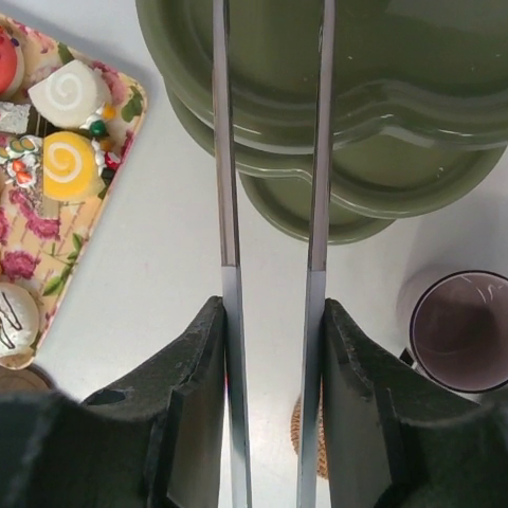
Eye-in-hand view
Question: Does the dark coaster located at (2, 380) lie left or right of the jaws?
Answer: left

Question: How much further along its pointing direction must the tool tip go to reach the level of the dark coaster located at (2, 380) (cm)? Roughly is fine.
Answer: 10

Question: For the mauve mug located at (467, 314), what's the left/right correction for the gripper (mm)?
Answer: 164 right

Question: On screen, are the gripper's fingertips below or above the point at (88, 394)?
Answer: Above

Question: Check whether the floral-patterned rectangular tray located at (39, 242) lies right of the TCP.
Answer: No

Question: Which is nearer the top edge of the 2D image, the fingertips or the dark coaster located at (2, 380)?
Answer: The fingertips

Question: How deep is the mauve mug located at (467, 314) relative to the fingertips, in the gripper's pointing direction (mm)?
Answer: 128

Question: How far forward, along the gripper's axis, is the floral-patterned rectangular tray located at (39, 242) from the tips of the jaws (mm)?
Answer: 200

